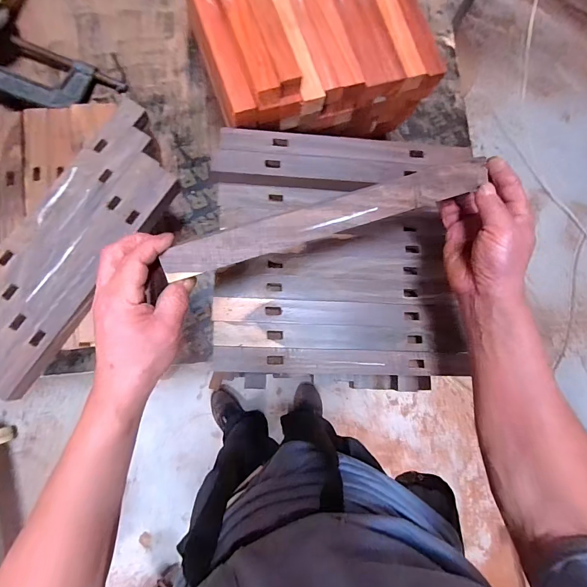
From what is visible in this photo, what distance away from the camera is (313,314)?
45.0 centimetres

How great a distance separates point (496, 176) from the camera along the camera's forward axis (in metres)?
0.356

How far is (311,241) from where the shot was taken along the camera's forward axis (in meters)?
0.459

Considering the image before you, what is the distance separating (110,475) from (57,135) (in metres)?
0.444

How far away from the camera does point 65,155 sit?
481 millimetres

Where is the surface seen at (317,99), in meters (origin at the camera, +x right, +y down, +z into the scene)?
(0.032, -0.255, 0.468)

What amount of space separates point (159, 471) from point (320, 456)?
3.478ft

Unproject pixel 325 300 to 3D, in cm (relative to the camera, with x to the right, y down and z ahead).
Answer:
(4.0, 0.9, 45.3)

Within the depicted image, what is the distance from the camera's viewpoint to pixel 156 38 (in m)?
0.677

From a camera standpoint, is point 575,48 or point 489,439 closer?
point 489,439

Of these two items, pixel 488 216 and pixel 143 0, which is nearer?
pixel 488 216

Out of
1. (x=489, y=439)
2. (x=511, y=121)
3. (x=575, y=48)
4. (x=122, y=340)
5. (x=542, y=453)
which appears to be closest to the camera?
(x=122, y=340)

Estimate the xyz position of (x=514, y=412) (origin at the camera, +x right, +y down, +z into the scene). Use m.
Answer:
(0.207, 0.112, 0.335)

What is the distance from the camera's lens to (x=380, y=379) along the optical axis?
0.534 metres

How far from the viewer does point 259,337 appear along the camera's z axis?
43.8 centimetres

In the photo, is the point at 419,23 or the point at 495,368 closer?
the point at 495,368

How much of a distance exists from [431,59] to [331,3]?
15.6 cm

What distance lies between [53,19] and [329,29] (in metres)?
0.546

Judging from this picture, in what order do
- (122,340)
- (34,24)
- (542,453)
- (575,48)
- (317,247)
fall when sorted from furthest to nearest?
1. (575,48)
2. (34,24)
3. (317,247)
4. (542,453)
5. (122,340)

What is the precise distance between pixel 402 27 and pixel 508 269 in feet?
1.248

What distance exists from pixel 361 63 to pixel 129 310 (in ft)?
1.436

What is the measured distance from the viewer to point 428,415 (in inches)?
52.21

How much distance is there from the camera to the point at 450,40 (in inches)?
28.90
